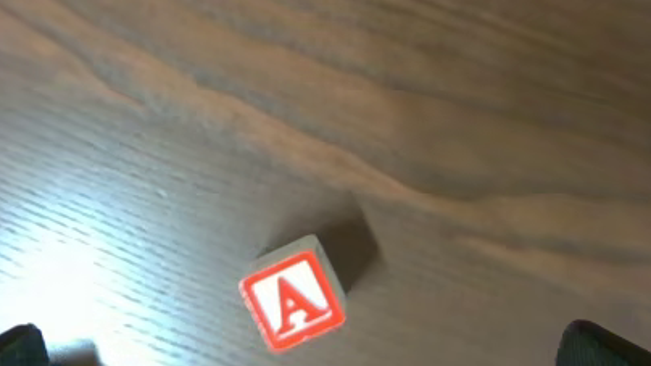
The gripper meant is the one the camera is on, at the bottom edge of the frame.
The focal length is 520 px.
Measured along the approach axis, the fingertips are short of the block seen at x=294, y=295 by 8.1 cm.
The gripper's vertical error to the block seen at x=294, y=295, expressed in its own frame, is 4.8 cm down.
